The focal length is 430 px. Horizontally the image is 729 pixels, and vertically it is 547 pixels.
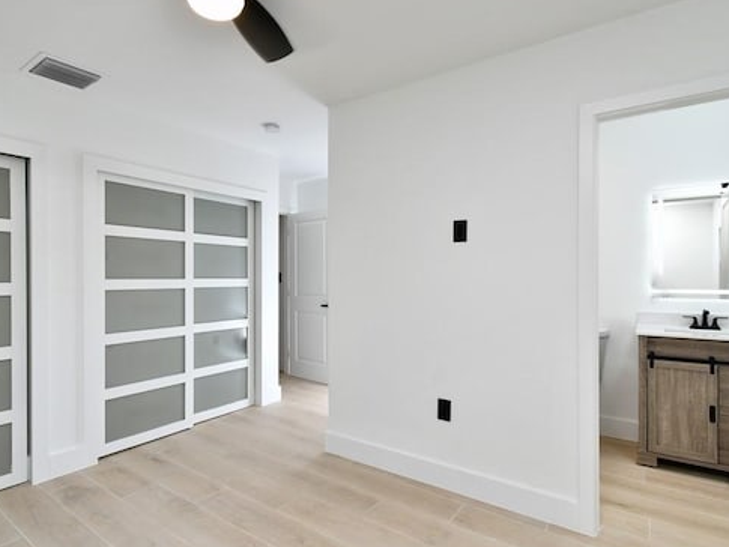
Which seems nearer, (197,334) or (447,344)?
(447,344)

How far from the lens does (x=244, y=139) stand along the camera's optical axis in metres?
3.72

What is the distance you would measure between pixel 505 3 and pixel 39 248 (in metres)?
2.87

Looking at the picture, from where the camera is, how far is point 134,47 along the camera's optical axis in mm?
2248

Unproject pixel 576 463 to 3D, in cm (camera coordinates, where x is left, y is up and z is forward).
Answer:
(-104, -95, 224)

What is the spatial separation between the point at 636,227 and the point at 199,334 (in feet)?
11.9

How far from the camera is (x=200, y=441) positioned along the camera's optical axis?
320 cm

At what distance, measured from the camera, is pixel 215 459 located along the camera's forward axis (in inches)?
114

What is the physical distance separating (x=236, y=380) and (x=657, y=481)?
323 centimetres

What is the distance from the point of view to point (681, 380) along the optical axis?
2915mm

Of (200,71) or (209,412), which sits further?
(209,412)

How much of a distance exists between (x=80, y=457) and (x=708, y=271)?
4.49 metres

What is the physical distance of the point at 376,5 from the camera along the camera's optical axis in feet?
6.53

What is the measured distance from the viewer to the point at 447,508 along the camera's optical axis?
2.36 metres

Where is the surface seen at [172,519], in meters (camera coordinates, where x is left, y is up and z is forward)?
(1.00, -1.28, 2.15)

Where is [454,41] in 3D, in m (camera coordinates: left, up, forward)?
(-0.46, 1.21, 2.32)

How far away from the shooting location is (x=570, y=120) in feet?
7.53

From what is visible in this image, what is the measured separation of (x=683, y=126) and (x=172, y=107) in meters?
3.69

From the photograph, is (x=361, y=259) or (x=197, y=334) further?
(x=197, y=334)

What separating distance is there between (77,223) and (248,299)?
1728mm

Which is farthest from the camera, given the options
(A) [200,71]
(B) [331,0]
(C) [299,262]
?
(C) [299,262]

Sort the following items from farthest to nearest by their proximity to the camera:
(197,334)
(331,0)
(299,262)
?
(299,262)
(197,334)
(331,0)

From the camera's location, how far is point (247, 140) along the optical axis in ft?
12.3
